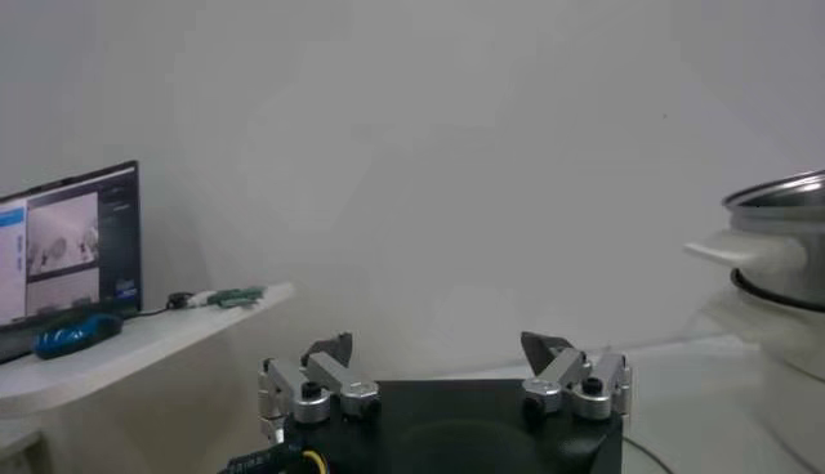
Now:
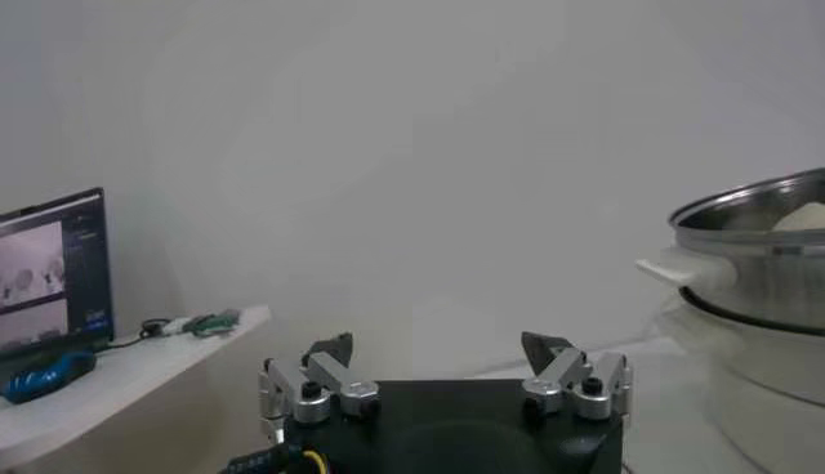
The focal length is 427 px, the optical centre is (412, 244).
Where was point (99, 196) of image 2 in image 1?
[134, 169]
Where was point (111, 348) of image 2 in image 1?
[138, 316]
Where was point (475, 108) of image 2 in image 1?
[512, 90]
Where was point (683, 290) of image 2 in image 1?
[737, 279]
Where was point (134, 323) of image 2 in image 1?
[162, 294]
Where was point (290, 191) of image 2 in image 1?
[320, 170]
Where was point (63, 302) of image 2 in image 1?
[96, 270]
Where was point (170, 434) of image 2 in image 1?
[191, 410]
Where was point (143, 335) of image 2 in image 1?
[169, 306]
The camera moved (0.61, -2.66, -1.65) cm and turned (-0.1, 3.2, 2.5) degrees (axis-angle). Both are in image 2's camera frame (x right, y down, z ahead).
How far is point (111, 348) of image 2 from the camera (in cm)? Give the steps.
Same point in image 1: (138, 316)
Lens distortion: small
Corrected for the turn = (138, 316) rotated by (0.1, -3.2, -2.5) degrees = (107, 331)
Shift in y = 331 - 348 = -17 px
Pixels from centre = 331 - 244 = 87 px
Depth = (focal length · move down - pixels from centre · move ahead) / shift = (427 · (-2.66) - 87 · (-1.65)) / (-17) = (-1135.82 - (-143.55)) / (-17) = -992.27 / (-17) = 58.4 cm
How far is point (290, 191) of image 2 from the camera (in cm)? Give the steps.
Same point in image 1: (320, 170)
Lens distortion: small
Corrected for the turn = (320, 170) rotated by (0.1, -3.2, -2.5) degrees = (291, 173)
Shift in y = 173 - 191 = -18 px
Pixels from centre = 173 - 244 = -71 px
Depth = (focal length · move down - pixels from centre · move ahead) / shift = (427 · (-2.66) - (-71) · (-1.65)) / (-18) = (-1135.82 - 117.15) / (-18) = -1252.97 / (-18) = 69.6 cm
